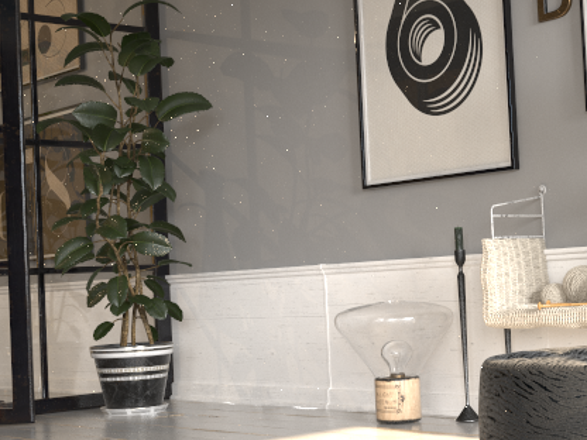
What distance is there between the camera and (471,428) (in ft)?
13.8

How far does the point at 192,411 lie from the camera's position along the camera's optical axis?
5414mm

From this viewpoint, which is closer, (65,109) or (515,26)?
(515,26)

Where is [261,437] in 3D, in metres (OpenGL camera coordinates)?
(-0.11, -0.74, -4.28)

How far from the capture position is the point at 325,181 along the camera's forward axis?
17.1 feet

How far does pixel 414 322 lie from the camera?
4309mm

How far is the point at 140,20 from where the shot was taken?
6152 millimetres

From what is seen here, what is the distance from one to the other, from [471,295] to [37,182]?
2.20 metres

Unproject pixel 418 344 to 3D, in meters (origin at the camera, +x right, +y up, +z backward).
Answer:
(0.44, -0.44, -4.37)

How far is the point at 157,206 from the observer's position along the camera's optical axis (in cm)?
612

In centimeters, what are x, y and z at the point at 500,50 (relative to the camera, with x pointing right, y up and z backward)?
(74, 61, -442)

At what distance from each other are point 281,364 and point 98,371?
0.79 meters

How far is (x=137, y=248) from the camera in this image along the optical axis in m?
5.34

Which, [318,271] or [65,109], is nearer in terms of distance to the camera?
[318,271]

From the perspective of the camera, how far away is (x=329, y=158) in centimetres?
519

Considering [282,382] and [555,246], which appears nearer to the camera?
[555,246]

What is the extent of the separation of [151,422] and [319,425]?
31.8 inches

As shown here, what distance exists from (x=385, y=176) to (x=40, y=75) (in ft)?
5.98

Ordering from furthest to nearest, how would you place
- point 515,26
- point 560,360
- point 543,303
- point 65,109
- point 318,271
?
point 65,109
point 318,271
point 515,26
point 543,303
point 560,360

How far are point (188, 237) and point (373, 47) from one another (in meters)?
1.54

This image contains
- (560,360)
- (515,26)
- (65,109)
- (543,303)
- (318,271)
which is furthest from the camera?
(65,109)

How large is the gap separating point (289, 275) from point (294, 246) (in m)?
0.13

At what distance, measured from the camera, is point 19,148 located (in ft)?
17.2
